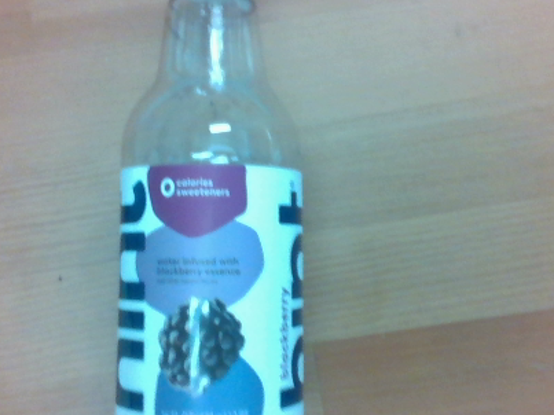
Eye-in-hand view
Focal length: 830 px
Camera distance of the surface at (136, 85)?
32cm
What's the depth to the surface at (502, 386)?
32cm
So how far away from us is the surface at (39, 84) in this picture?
32cm
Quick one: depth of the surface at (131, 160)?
29cm
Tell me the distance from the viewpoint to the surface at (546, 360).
32cm
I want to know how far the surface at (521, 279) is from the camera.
33cm
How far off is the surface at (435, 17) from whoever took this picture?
33cm
